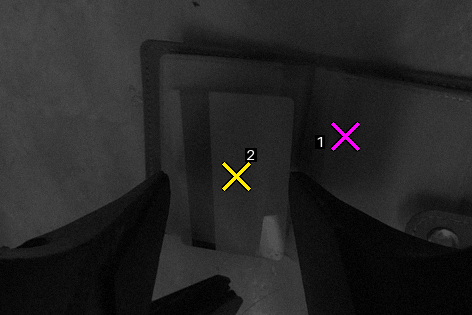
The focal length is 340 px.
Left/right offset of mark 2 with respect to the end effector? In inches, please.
Right by 0.1 in.
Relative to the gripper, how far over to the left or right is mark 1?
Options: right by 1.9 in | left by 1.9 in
right by 1.9 in
